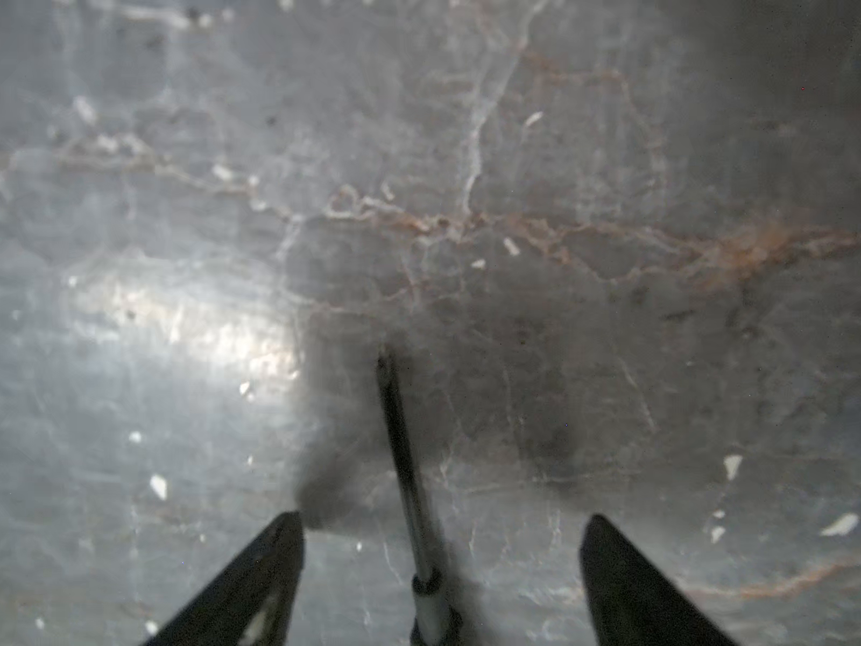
forward reach from the gripper tips to the shaft at x=401, y=442: 6 mm.
sideways alignment to the shaft at x=401, y=442: Left 9 mm.
